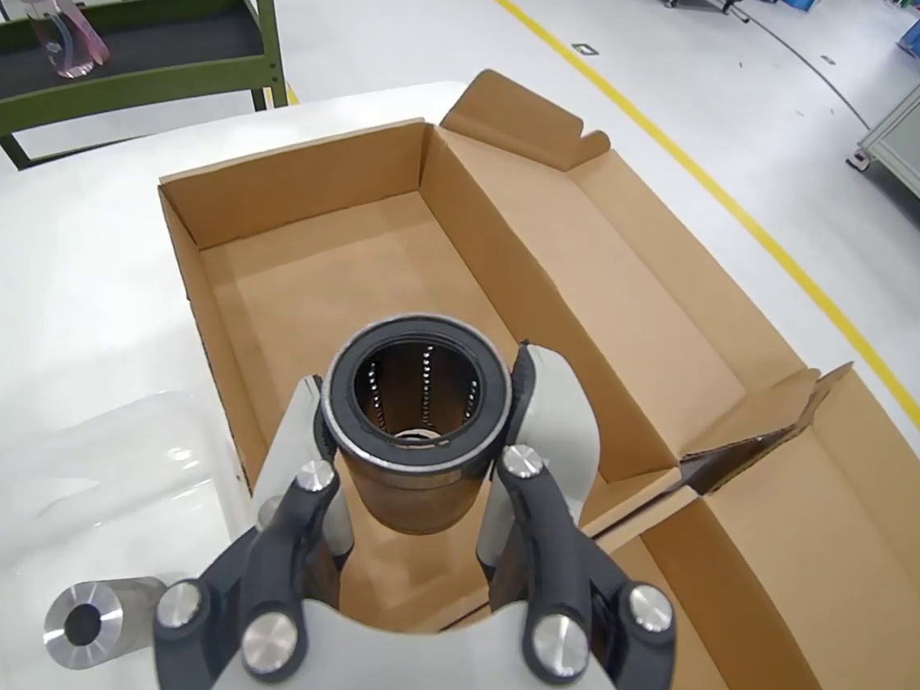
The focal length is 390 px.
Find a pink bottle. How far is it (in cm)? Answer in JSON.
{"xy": [59, 29], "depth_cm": 64.8}
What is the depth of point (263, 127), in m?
0.387
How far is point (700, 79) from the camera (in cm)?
187.3
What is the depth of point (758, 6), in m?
2.666
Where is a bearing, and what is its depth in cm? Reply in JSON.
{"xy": [413, 486], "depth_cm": 10.3}
